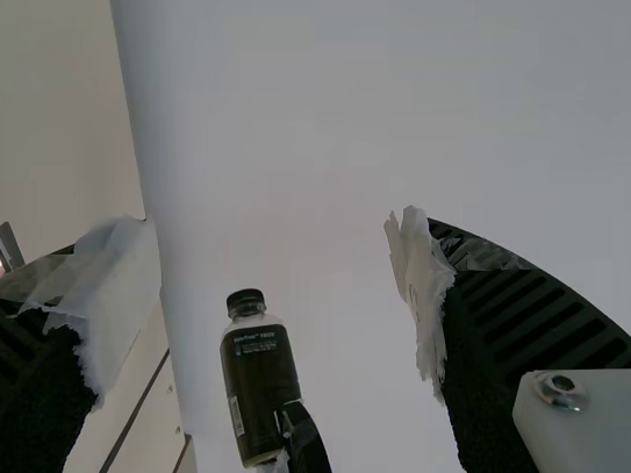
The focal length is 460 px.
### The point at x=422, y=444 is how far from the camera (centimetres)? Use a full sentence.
The estimated depth of the point at x=422, y=444 from the camera is 83.1 cm.

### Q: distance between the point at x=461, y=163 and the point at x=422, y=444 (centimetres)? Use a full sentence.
The Euclidean distance from the point at x=461, y=163 to the point at x=422, y=444 measures 55.2 cm.

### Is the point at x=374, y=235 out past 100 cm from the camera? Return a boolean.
False

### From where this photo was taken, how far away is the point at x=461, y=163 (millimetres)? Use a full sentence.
The z-distance from the camera to the point at x=461, y=163 is 528 mm.

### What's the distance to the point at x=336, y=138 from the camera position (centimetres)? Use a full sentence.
In this image, the depth of the point at x=336, y=138 is roughly 55.6 cm.

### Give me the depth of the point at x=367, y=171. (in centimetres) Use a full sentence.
The estimated depth of the point at x=367, y=171 from the camera is 56.4 cm.

